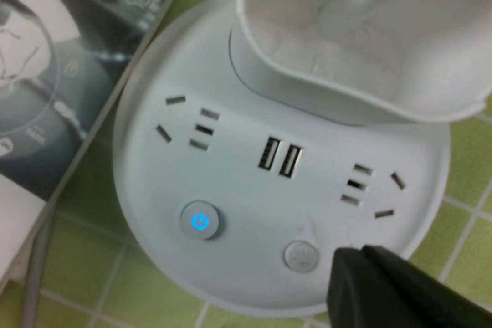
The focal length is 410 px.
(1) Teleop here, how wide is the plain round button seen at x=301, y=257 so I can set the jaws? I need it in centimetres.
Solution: 1.6 cm.
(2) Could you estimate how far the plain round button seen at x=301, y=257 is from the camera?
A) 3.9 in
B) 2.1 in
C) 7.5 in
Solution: C)
